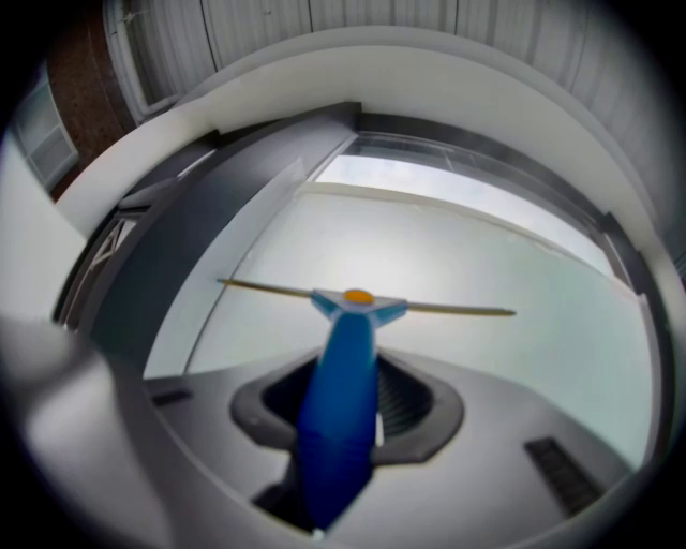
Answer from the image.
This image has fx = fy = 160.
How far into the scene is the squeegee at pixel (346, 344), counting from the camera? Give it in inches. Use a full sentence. In this image, the depth of the squeegee at pixel (346, 344) is roughly 3.6 in.
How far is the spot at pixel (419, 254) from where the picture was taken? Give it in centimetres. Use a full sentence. Measured from the camera, the spot at pixel (419, 254) is 20.1 cm away.
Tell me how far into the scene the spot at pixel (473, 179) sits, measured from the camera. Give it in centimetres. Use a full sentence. From where the picture was taken, the spot at pixel (473, 179) is about 41.2 cm away.
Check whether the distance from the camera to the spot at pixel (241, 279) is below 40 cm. Yes
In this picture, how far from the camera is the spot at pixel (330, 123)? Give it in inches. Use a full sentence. Relative to the camera, the spot at pixel (330, 123) sits at a depth of 13.3 in.
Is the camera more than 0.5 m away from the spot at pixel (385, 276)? No
